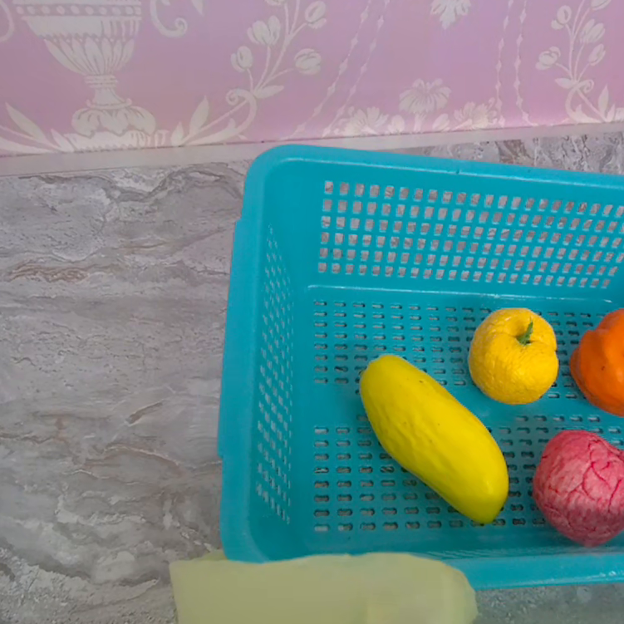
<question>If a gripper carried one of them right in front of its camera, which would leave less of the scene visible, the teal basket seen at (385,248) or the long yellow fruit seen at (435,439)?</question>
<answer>the teal basket</answer>
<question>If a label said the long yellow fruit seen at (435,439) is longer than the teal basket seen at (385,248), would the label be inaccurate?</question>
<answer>yes</answer>
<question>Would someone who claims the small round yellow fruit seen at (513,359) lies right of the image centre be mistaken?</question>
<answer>no</answer>
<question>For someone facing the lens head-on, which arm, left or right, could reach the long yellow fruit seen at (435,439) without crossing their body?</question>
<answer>left</answer>
